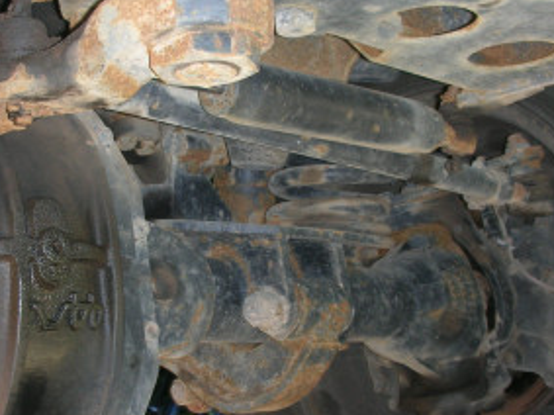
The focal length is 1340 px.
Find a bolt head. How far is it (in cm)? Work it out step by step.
Location: (204, 57)
Edge pixels: (151, 61), (259, 55)
Size in the image = √((259 − 151)² + (61 − 55)²) = 108 px
Real size ≈ 5.5 cm
Depth = focal length × real size / size in the image = 1340 × 5.5 / 108 = 68.2 cm
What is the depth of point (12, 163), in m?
0.868
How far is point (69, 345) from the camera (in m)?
0.871
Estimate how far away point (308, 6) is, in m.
0.818
